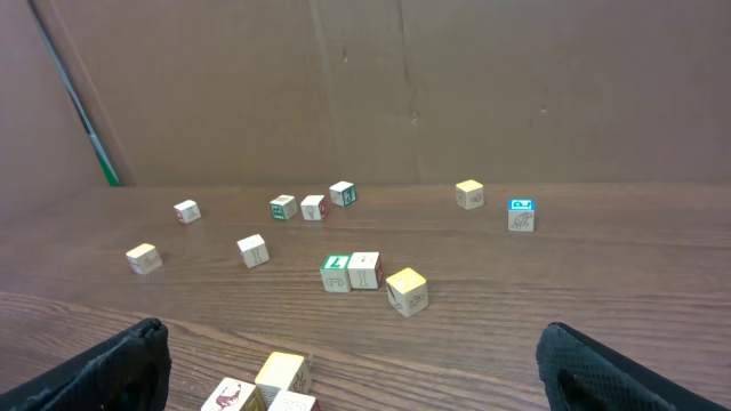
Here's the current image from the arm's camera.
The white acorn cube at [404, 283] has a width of 4.1 centimeters.
